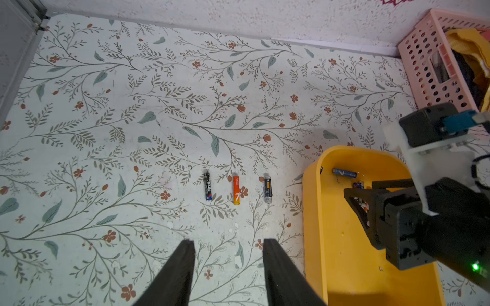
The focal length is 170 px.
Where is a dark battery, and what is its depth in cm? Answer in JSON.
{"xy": [206, 174], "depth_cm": 27.7}
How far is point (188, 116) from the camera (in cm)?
31.3
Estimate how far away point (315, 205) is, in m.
0.236
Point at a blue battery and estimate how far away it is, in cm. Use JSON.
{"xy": [337, 171], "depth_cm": 30.5}
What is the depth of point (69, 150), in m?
0.273
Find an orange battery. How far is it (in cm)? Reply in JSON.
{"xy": [235, 177], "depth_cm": 28.3}
